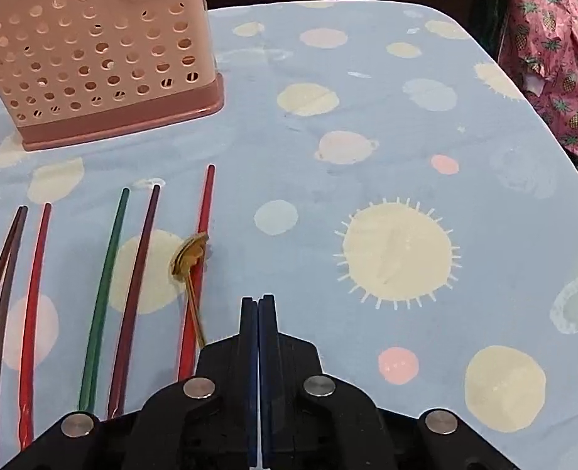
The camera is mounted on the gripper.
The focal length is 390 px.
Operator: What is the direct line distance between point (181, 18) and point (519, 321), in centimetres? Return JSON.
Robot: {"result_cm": 27.5}
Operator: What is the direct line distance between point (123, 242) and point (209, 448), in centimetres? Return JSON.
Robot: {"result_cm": 17.7}
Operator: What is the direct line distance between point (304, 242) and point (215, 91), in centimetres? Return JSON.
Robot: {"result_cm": 14.8}
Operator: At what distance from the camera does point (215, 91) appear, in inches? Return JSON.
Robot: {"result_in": 11.1}
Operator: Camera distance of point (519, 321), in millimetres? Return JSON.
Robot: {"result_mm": 178}
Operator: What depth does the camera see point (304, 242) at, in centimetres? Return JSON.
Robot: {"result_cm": 21.3}
